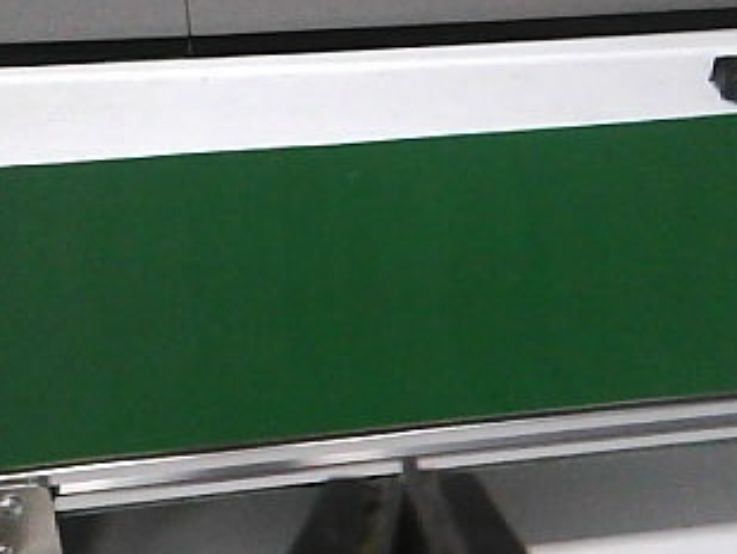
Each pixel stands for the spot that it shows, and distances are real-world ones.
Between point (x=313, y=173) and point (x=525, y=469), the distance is 14 cm.
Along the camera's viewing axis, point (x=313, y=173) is 46 cm out.
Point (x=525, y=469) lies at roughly 44 cm from the camera.
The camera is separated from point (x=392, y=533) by 11 cm.
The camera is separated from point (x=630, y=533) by 42 cm.
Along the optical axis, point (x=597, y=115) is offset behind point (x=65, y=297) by 20 cm.
